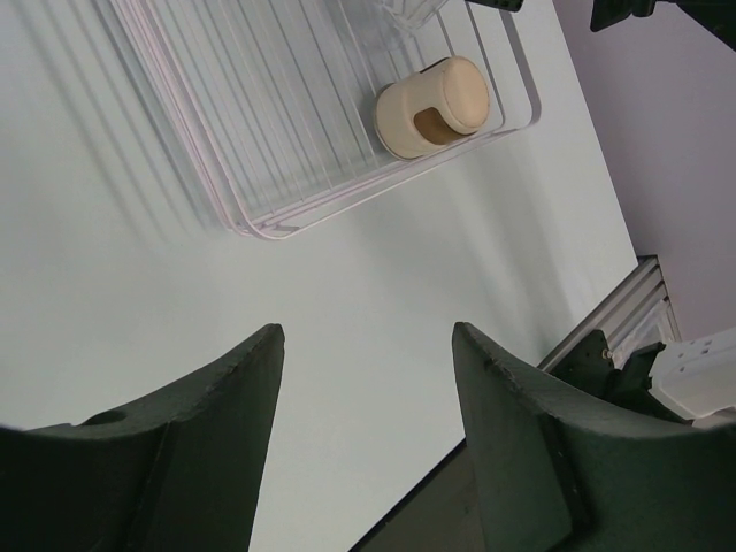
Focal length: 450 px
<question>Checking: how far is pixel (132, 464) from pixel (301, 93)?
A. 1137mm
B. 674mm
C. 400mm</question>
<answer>C.</answer>
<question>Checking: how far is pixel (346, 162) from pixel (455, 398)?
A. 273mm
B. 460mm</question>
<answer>A.</answer>
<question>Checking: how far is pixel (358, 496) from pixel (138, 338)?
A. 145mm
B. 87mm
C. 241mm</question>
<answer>C.</answer>
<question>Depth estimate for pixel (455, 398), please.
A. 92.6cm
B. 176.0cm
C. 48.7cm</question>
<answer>C.</answer>
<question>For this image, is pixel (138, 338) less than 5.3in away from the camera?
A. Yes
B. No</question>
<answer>B.</answer>
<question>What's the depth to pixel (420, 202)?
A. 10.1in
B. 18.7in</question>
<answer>B.</answer>
